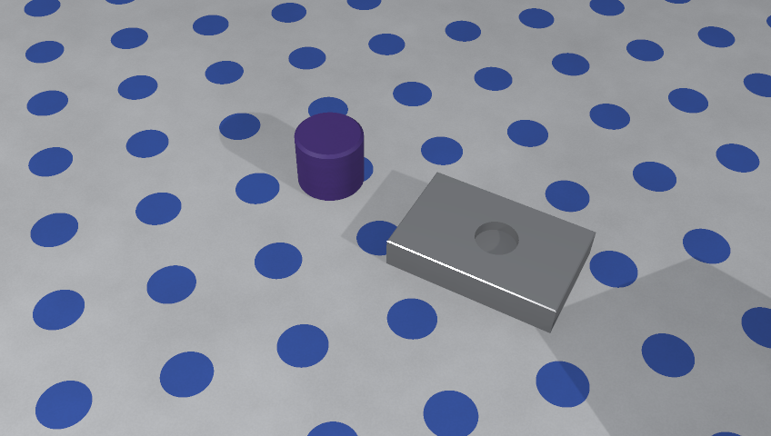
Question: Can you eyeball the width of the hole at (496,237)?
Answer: around 0.8 inches

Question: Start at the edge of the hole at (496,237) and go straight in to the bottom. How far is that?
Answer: around 0.2 inches

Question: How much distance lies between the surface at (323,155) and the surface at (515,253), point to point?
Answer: around 3.8 inches

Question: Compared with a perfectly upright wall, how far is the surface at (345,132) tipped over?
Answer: around 90 degrees

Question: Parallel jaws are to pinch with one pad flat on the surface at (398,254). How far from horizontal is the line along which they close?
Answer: around 0 degrees

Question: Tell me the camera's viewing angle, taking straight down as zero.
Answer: around 43 degrees

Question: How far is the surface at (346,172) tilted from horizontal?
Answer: around 90 degrees

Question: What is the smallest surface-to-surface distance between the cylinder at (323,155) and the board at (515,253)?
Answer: around 1.3 inches

